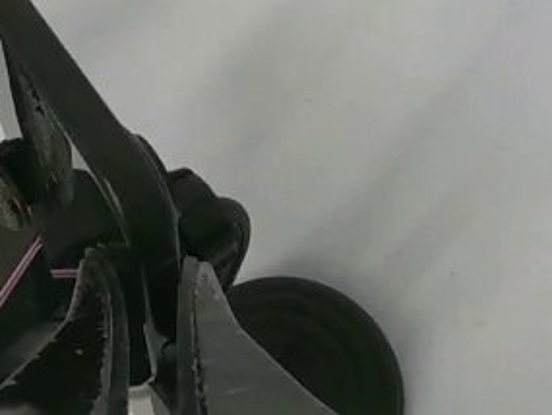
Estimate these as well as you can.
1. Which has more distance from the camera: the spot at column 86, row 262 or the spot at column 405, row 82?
spot at column 405, row 82
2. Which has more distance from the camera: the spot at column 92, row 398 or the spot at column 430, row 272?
spot at column 430, row 272
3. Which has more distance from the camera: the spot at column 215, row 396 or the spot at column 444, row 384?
spot at column 444, row 384
